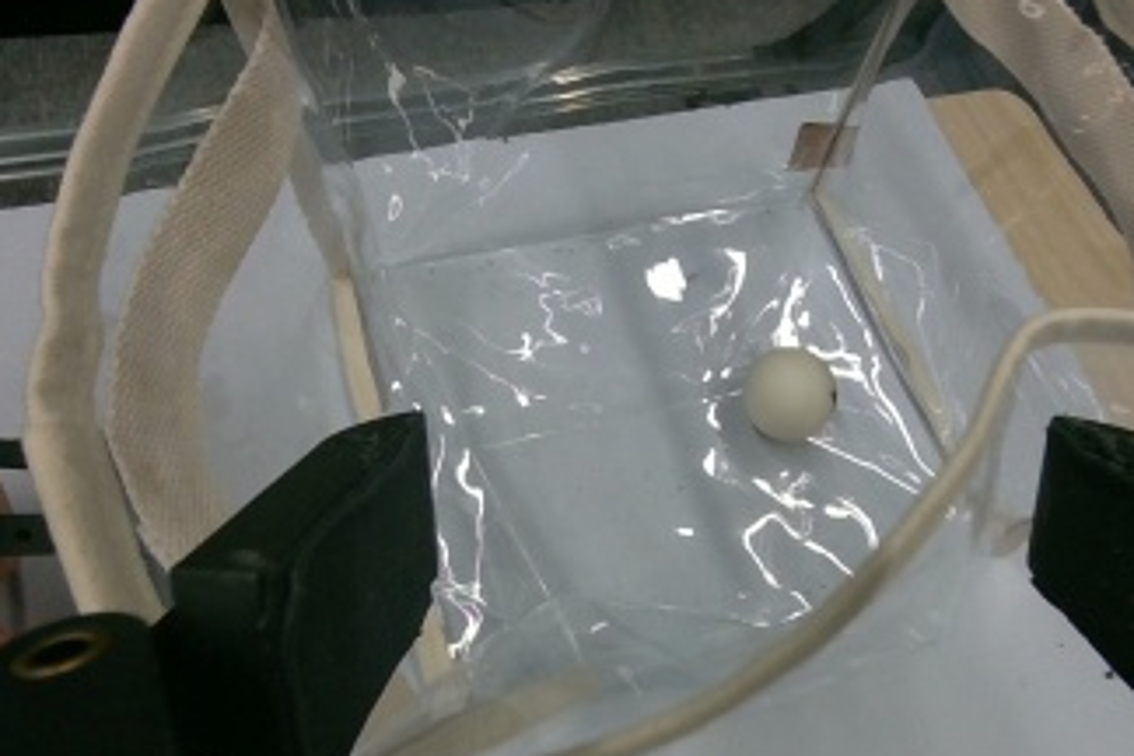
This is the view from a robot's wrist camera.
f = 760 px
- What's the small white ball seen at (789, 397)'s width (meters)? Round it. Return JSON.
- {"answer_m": 0.04}
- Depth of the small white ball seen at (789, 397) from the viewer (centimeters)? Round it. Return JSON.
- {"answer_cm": 34}
